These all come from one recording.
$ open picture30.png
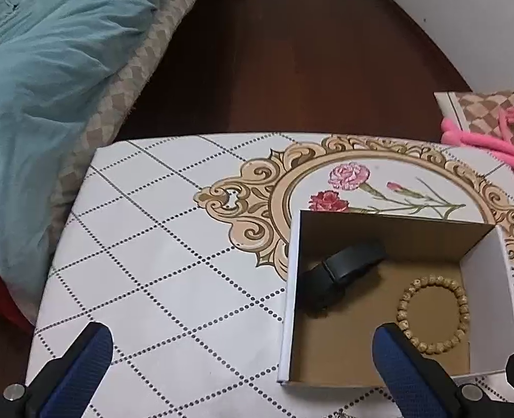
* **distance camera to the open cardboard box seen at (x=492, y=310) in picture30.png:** 197 mm.
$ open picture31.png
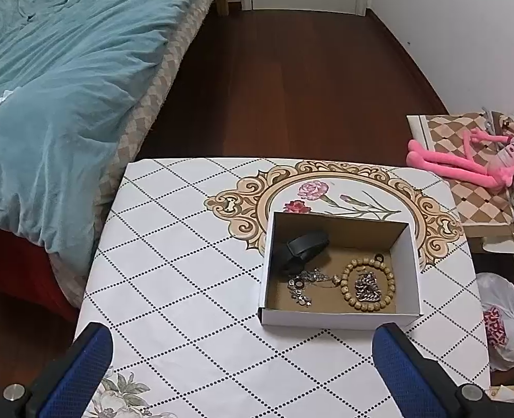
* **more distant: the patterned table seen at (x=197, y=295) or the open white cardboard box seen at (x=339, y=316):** The patterned table.
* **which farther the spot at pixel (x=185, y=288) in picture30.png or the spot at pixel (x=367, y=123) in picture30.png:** The spot at pixel (x=367, y=123) in picture30.png.
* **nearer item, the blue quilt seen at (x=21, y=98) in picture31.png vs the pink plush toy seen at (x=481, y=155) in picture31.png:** The blue quilt.
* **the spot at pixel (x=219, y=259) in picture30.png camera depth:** 284 mm.
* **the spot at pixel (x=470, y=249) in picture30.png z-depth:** 241 mm.
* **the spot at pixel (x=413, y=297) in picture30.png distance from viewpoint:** 250 mm.
